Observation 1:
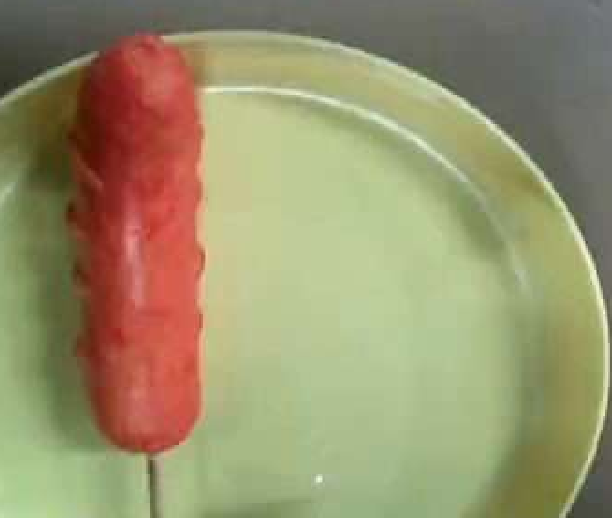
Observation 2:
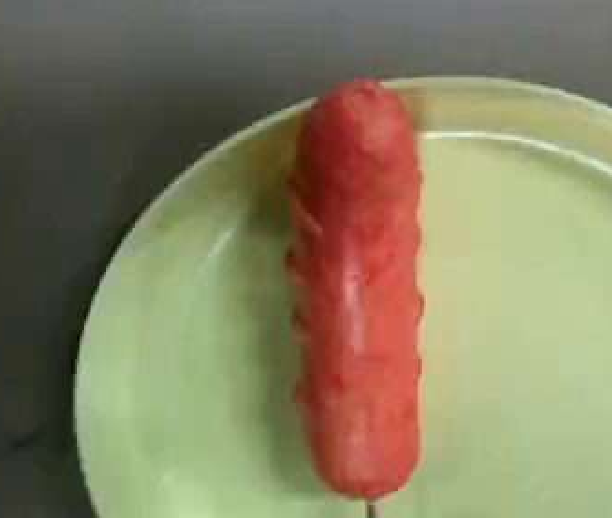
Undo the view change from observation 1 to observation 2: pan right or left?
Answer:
Right
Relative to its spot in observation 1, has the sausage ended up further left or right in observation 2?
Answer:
Right
